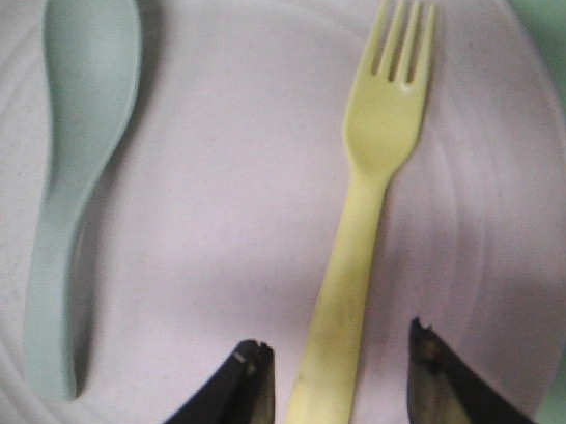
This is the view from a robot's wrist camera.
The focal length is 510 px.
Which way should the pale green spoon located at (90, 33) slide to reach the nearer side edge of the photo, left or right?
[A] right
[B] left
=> [B]
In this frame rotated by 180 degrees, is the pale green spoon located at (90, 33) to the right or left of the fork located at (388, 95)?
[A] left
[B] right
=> [B]
